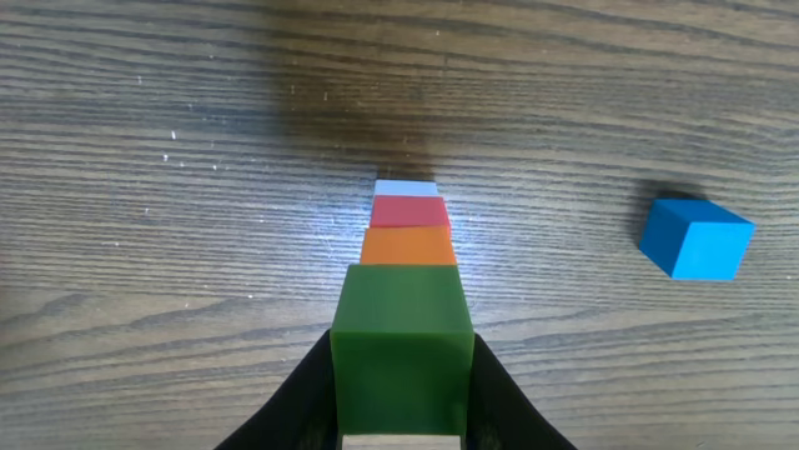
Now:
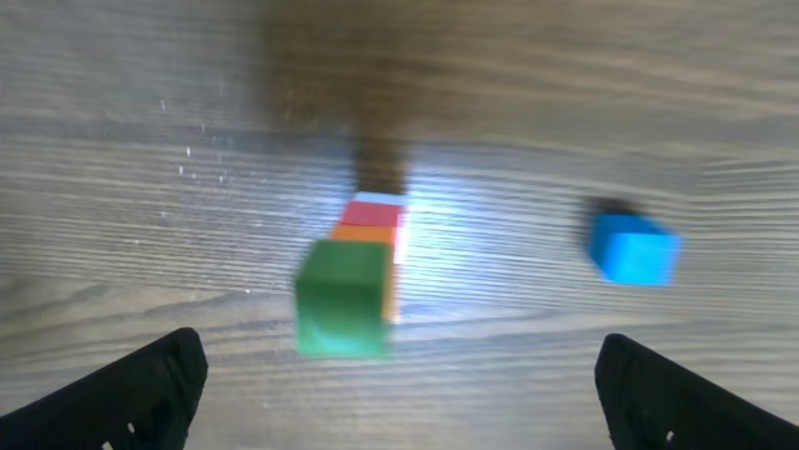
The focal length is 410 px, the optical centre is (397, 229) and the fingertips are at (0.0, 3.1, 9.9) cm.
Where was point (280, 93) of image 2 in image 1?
[283, 62]
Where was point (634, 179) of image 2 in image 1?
[698, 158]
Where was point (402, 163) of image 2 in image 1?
[429, 145]
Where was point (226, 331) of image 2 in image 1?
[227, 342]
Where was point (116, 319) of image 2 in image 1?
[97, 332]
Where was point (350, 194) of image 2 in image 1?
[368, 182]
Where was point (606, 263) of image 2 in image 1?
[661, 254]
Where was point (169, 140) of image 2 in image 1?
[149, 122]
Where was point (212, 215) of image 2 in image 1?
[206, 211]
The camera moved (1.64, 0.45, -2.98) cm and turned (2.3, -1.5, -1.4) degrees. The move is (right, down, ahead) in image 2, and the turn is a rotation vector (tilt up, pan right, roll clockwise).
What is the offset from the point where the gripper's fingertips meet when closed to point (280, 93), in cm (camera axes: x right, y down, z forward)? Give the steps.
In image 1: (283, 62)
Lens distortion: small
Corrected for the turn = (283, 62) rotated by (-2.3, 1.5, 1.4) degrees = (300, 79)
Parallax in x = 300 - 280 = 20 px
Pixels from centre = 300 - 397 = -97 px
Depth = (focal length × move right - pixels from centre × move ahead) / parallax = (410 × 1.64 - (-97) × (-2.98)) / 20 = (672.4 - 289.06) / 20 = 383.34 / 20 = 19.2 cm
Right of the camera = (x - centre x) × depth / focal length = (280 - 397) × 19.2 / 410 = -5.5 cm
Down from the camera = (y - centre y) × depth / focal length = (93 - 229) × 19.2 / 410 = -6.4 cm
From the fingertips = (right, down, depth) - fingertips = (-5.5, -6.4, 19.2) - (0.0, 3.1, 9.9) = (-5.5, -9.5, 9.3) cm
Would the fingertips close on that exact spot? no
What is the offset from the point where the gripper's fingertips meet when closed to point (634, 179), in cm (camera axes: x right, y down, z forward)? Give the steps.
In image 1: (698, 158)
Lens distortion: small
Corrected for the turn = (698, 158) rotated by (-2.3, 1.5, 1.4) degrees = (714, 181)
Parallax in x = 714 - 634 = 80 px
Pixels from centre = 714 - 397 = 317 px
Depth = (focal length × move right - pixels from centre × move ahead) / parallax = (410 × 1.64 - 317 × (-2.98)) / 80 = (672.4 - (-944.66)) / 80 = 1617.06 / 80 = 20.2 cm
Right of the camera = (x - centre x) × depth / focal length = (634 - 397) × 20.2 / 410 = 11.7 cm
Down from the camera = (y - centre y) × depth / focal length = (179 - 229) × 20.2 / 410 = -2.5 cm
From the fingertips = (right, down, depth) - fingertips = (11.7, -2.5, 20.2) - (0.0, 3.1, 9.9) = (11.7, -5.6, 10.3) cm
Would the fingertips close on that exact spot? no
